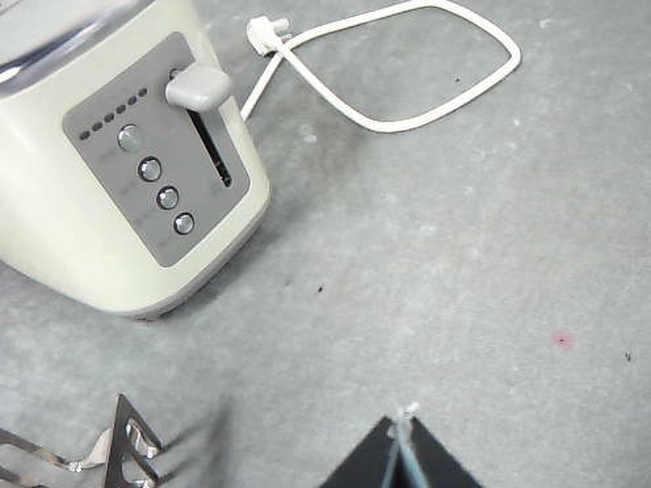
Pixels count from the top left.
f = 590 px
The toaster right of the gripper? No.
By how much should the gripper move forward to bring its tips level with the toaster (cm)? 19.9
